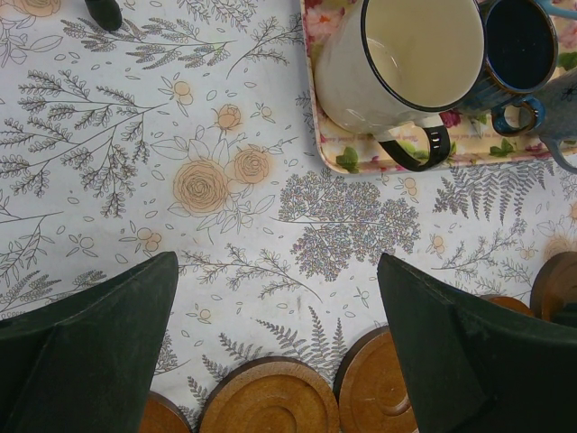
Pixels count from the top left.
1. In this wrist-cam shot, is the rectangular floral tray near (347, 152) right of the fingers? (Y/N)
Y
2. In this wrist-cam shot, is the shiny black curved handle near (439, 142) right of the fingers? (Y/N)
Y
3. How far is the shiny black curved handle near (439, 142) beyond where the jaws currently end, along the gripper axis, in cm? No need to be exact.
It's 10 centimetres.
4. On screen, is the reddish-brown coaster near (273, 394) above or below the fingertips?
In the 2D image, the reddish-brown coaster near (273, 394) is below the fingertips.
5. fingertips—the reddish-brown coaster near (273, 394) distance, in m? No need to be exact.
Distance is 0.16 metres.
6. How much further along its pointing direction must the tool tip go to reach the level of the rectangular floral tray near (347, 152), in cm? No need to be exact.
The rectangular floral tray near (347, 152): 14 centimetres.
